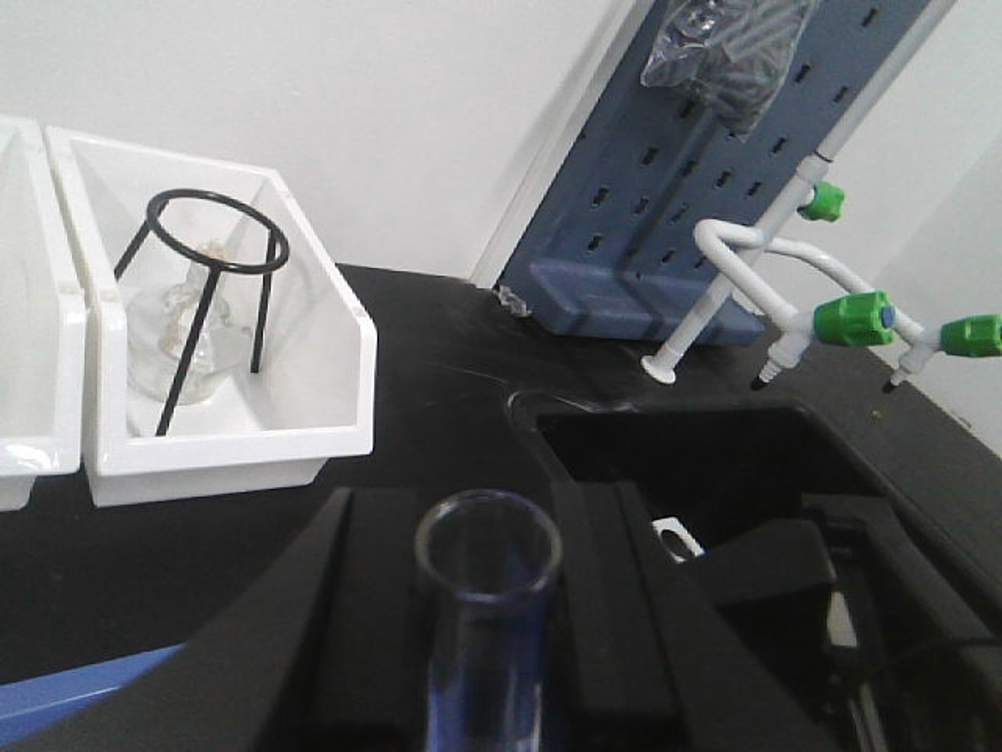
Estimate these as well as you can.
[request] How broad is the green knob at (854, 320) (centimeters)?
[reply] 3.9 centimeters.
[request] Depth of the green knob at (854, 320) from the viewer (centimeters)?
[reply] 59.2 centimeters.
